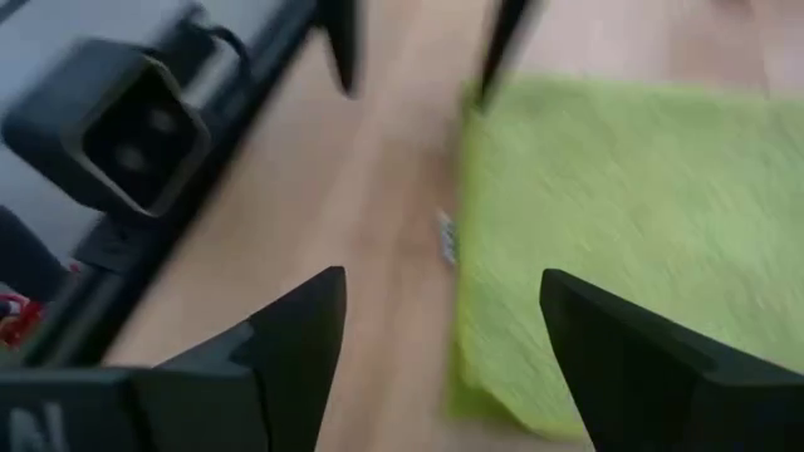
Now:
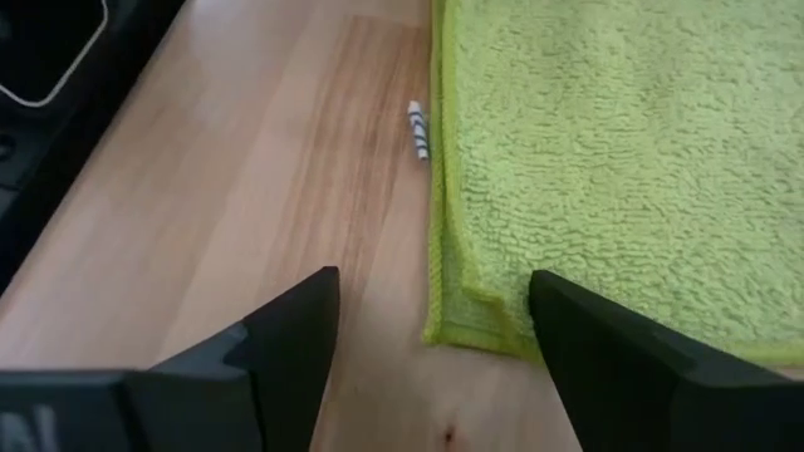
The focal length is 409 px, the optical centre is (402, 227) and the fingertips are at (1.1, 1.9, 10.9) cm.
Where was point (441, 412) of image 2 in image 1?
out of view
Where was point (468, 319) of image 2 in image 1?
[480, 388]
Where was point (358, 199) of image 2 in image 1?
[393, 293]
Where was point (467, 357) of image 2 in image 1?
[478, 420]
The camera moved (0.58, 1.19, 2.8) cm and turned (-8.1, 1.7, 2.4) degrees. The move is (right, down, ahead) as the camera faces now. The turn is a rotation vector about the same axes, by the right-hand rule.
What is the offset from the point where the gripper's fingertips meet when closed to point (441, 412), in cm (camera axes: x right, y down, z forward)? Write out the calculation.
Match in image 1: out of view, so can't triangulate
Depth by eye ≈ 10.4 cm
Right of the camera = (x - centre x) * depth / focal length = (441 - 402) * 10.4 / 409 = 1.0 cm
Down from the camera = (y - centre y) * depth / focal length = (412 - 227) * 10.4 / 409 = 4.7 cm
Offset = (right, down, depth) - fingertips = (1.0, 4.7, 10.4) - (1.1, 1.9, 10.9) = (-0.1, 2.8, -0.5) cm
Would closing now pinch that exact spot? no
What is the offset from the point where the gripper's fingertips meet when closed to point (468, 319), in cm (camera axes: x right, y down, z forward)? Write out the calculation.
Match in image 1: (480, 388)
Lens distortion: small, but the parallax is too slight for a reliable depth
Depth by eye ≈ 11.2 cm
Right of the camera = (x - centre x) * depth / focal length = (468 - 402) * 11.2 / 409 = 1.8 cm
Down from the camera = (y - centre y) * depth / focal length = (319 - 227) * 11.2 / 409 = 2.5 cm
Offset = (right, down, depth) - fingertips = (1.8, 2.5, 11.2) - (1.1, 1.9, 10.9) = (0.7, 0.6, 0.3) cm
Would closing now pinch that exact spot? yes
